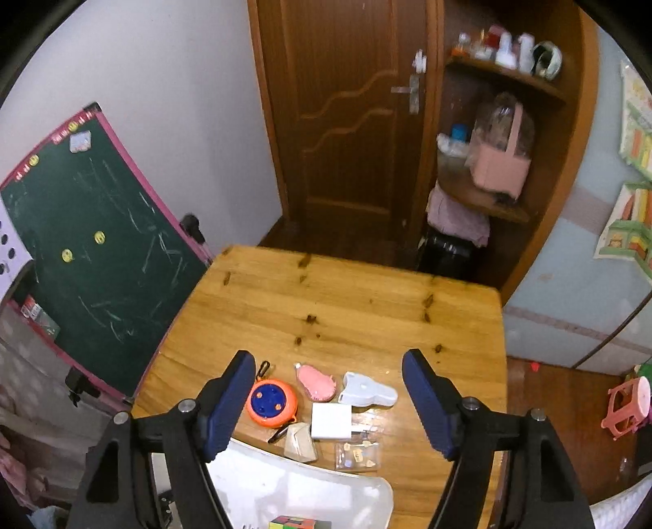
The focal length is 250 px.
[request] How distant is the wooden table at (345, 308) from the pink basket at (498, 162)? Roughly is fine. Answer in a sentence.
[reply] The real-world distance between the pink basket at (498, 162) and the wooden table at (345, 308) is approximately 64 centimetres.
[request] Which object, the wooden table at (345, 308) or the white block charger at (331, 421), has more distance to the camera? Answer in a sentence.
[reply] Between the wooden table at (345, 308) and the white block charger at (331, 421), the one lying at greater depth is the wooden table.
[request] What's the straight distance from the door at (345, 110) over to the white block charger at (331, 421)? Roughly is fine. Answer in a sentence.
[reply] The estimated distance from the white block charger at (331, 421) to the door at (345, 110) is 126 centimetres.
[request] State how much farther from the camera the pink basket at (498, 162) is than the point at (232, 377). Roughly is fine. Answer in a sentence.
[reply] The range offset of the pink basket at (498, 162) beyond the point at (232, 377) is 47 centimetres.
[request] Would you say the point at (294, 249) is behind the point at (392, 119), depth-wise, from the camera's view? Answer yes or no.
[reply] Yes
[request] What's the distance from my viewpoint to the door at (345, 110)? Roughly is fine. Answer in a sentence.
[reply] Measured from the camera, the door at (345, 110) is 101 centimetres away.
[request] Which of the point at (344, 205) and the point at (497, 230) is the camera farther from? Answer in a sentence.
[reply] Between the point at (497, 230) and the point at (344, 205), the one that lies farther from the camera is the point at (344, 205).
[request] what depth is the point at (184, 325) at
Roughly is fine. Answer in a sentence.
[reply] Seen from the camera, the point at (184, 325) lies at a depth of 46 centimetres.
